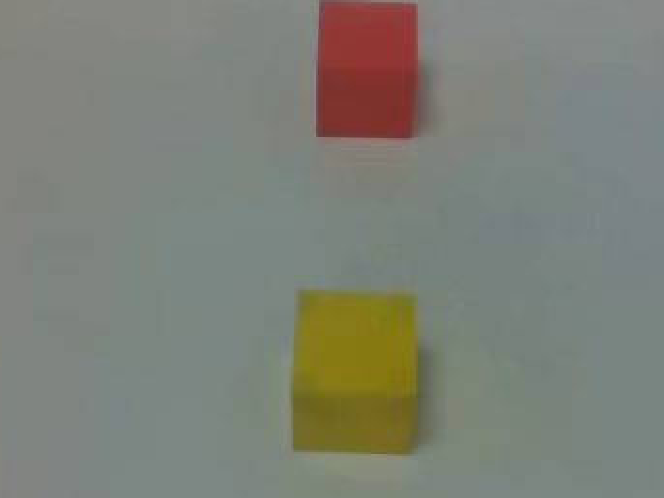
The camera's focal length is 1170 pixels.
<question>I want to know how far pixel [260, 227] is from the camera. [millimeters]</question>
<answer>461 millimeters</answer>
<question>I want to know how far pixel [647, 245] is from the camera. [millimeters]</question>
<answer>457 millimeters</answer>
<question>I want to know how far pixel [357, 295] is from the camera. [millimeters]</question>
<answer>395 millimeters</answer>
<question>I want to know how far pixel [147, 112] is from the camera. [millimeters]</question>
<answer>502 millimeters</answer>
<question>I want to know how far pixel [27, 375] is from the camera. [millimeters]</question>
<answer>415 millimeters</answer>
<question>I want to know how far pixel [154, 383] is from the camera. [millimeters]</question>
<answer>414 millimeters</answer>
